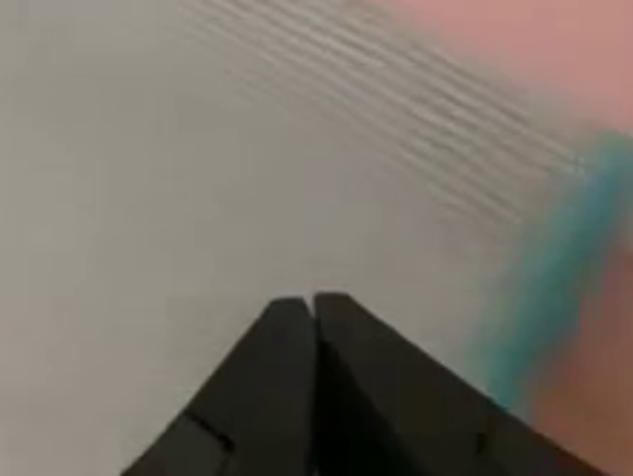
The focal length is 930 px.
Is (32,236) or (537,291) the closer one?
(537,291)

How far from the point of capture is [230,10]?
0.159m

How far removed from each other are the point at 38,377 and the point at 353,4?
87 mm

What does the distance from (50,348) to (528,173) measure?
0.292ft

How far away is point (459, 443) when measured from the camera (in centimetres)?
7.1

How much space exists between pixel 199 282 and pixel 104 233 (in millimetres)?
21

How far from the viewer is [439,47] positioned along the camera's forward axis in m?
0.147

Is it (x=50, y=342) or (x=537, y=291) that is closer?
(x=537, y=291)

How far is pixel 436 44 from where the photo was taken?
14.7 centimetres

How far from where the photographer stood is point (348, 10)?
0.153 metres

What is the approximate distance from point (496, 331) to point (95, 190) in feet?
0.243

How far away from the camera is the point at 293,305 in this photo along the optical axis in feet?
0.338

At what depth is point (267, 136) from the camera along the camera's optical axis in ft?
0.510

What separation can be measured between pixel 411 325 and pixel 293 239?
23 mm

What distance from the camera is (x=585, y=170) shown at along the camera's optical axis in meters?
0.139

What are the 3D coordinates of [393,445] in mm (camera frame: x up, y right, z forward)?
(-16, 6, 73)

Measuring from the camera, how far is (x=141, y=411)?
16.0cm

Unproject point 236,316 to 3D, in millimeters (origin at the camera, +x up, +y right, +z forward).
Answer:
(-13, -14, 155)

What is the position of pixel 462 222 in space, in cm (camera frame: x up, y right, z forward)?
(0.3, 2.2, 14.4)

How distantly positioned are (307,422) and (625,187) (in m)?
0.080
